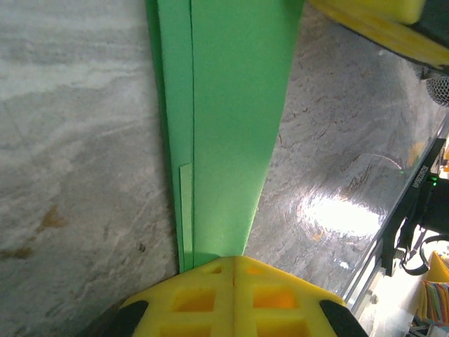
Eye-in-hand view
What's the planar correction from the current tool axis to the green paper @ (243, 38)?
0.3 cm to the right, 7.1 cm up

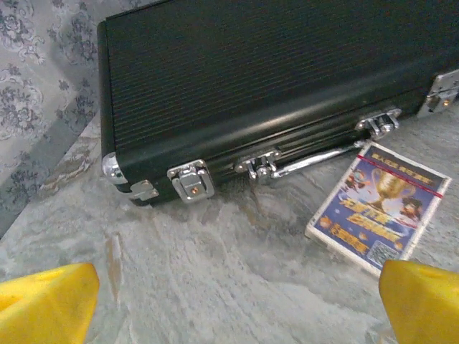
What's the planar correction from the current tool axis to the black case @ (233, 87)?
0.3 cm to the left, 4.0 cm up

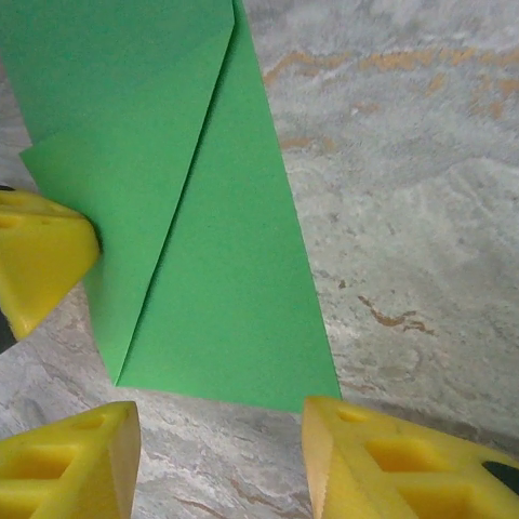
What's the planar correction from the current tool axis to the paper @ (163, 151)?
1.5 cm to the left, 4.9 cm up

